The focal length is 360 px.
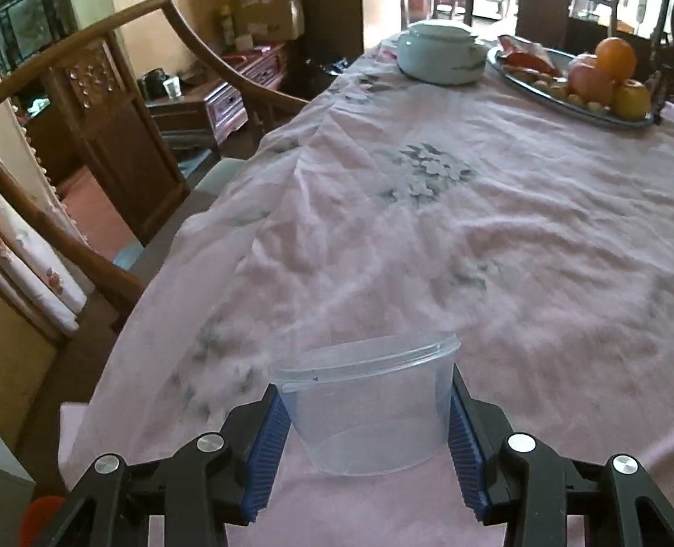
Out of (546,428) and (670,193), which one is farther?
(670,193)

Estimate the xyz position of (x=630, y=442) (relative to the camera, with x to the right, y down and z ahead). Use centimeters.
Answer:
(18.2, 10.6, 15.1)

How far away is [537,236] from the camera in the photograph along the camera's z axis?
10.25 inches

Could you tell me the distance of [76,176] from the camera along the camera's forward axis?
2.273 m

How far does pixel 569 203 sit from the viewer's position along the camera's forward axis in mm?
283

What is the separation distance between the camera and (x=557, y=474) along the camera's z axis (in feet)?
0.188

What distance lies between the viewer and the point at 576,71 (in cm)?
39.2

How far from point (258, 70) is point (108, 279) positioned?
5.366 feet

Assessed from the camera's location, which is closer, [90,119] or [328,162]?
[328,162]

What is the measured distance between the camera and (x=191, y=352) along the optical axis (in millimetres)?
204

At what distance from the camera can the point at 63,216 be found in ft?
3.994

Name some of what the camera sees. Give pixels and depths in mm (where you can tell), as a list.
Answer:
- clear plastic cup (366, 404)
- wooden chair (90, 131): 523 mm
- pink tablecloth (484, 236): 263 mm

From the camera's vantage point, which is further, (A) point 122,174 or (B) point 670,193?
(A) point 122,174

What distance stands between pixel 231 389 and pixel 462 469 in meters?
0.151

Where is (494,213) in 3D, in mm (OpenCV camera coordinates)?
(131, -51, 279)

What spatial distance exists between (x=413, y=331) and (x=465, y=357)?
3.6cm

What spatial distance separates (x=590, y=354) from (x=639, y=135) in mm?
424

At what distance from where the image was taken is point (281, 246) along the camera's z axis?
253 millimetres
